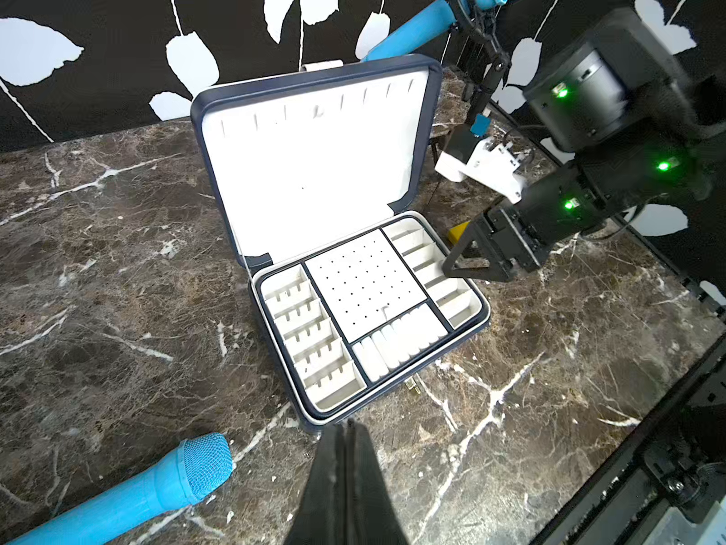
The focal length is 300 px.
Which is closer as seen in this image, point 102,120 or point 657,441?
point 657,441

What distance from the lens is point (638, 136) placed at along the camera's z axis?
0.701 ft

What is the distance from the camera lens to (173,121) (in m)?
0.500

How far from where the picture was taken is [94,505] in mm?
241

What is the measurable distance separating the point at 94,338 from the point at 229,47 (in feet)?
1.515

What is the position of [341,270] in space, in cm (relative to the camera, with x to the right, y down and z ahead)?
(-2.6, -0.2, 34.7)

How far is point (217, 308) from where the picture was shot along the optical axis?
367 millimetres

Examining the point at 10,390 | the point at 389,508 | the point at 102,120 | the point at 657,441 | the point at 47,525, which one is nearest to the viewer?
the point at 389,508

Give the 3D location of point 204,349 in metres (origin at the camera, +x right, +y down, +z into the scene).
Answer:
(-0.182, 0.083, 0.342)

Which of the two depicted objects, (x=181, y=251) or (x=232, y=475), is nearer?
(x=232, y=475)

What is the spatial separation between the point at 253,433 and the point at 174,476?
3.09 inches

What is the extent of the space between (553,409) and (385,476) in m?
0.225

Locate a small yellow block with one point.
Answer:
[458,232]

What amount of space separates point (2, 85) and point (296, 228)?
0.459 metres

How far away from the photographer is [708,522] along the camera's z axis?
36.1cm

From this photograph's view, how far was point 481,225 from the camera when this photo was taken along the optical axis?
29.8cm

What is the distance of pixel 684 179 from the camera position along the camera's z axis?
207mm

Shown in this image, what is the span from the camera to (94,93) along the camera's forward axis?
17.28 inches
